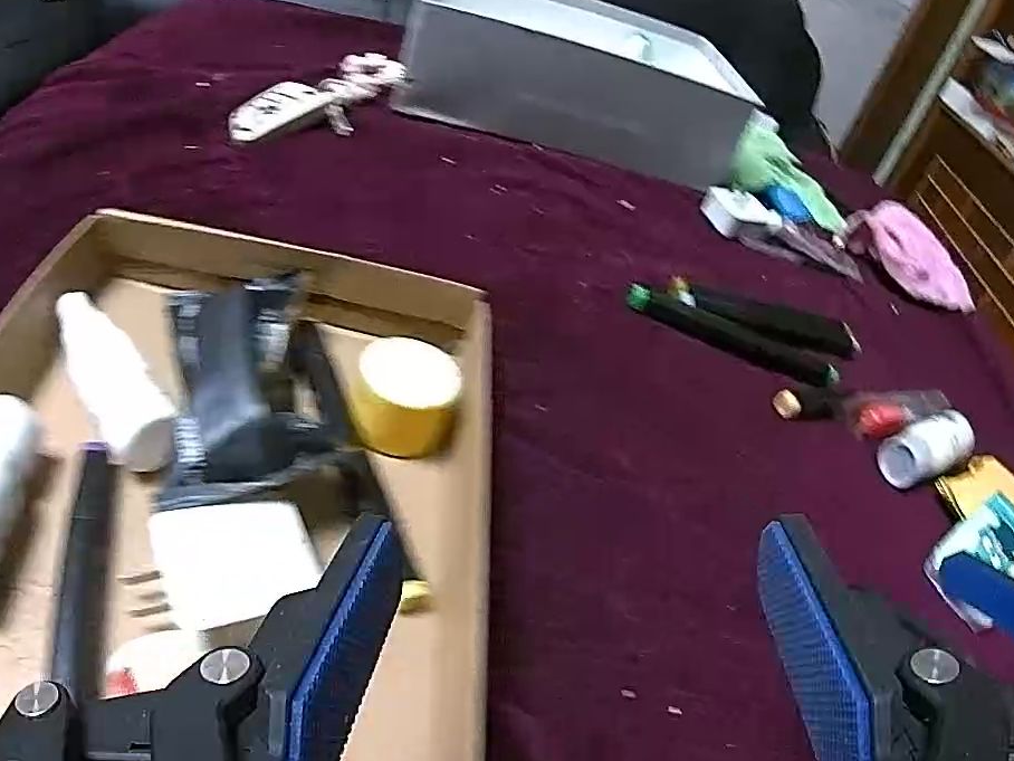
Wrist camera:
Question: To centre the remote in the photo, should the remote be slid left or right, as seen from the camera?
Answer: right

Question: Suppose you stand behind the camera facing the same way. Which shoulder, right or left, is the remote closer to?
Answer: left

Question: If a depth cutoff kept only the closer of the remote and the yellow tape roll, would the remote be cut out?
Answer: yes

